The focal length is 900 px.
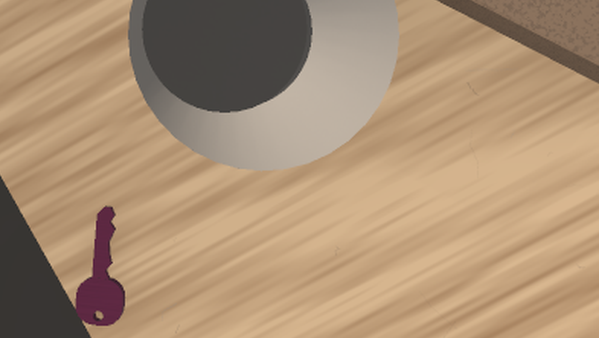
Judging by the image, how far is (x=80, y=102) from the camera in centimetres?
34.6

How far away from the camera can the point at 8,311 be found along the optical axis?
359mm

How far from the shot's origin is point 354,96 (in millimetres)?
203

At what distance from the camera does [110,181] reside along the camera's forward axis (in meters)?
0.349

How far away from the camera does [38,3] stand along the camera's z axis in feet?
1.122

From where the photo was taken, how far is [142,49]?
0.206 m

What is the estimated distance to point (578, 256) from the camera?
33.7cm

